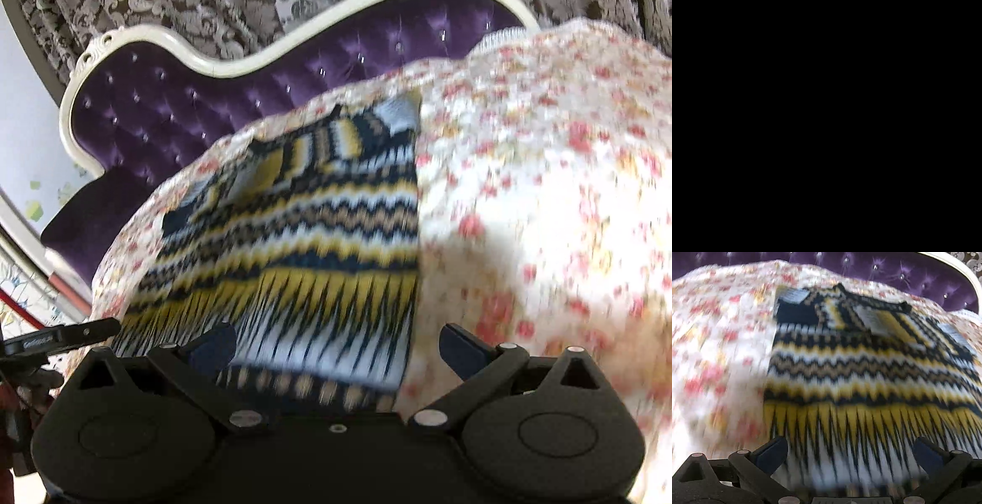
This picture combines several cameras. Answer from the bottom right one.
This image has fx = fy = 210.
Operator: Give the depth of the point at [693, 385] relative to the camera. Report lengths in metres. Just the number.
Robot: 0.191
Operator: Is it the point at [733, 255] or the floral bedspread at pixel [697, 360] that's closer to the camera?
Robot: floral bedspread at pixel [697, 360]
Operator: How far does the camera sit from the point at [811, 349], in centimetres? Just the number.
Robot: 27.5
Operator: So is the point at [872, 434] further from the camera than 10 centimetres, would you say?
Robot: Yes
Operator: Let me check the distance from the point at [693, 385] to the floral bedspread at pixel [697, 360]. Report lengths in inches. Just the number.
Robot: 1.6
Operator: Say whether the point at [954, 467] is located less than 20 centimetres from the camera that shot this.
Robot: Yes
